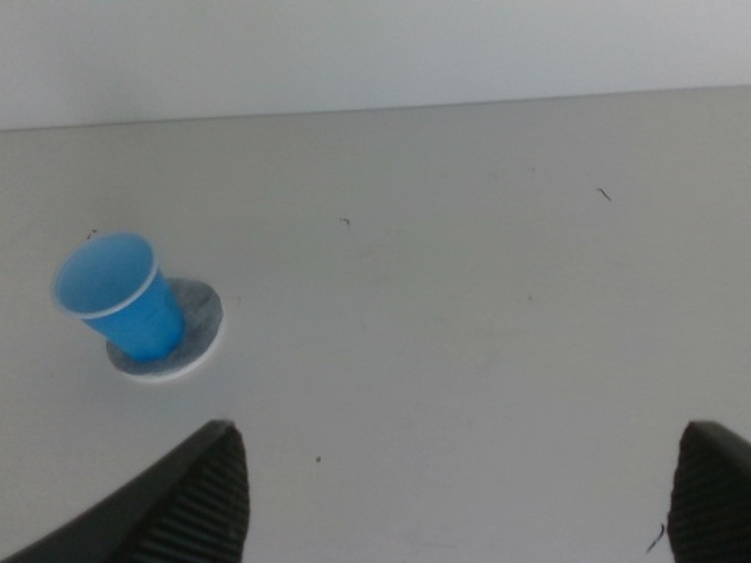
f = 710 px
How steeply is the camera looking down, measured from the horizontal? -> ~51 degrees
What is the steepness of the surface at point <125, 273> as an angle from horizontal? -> ~10 degrees
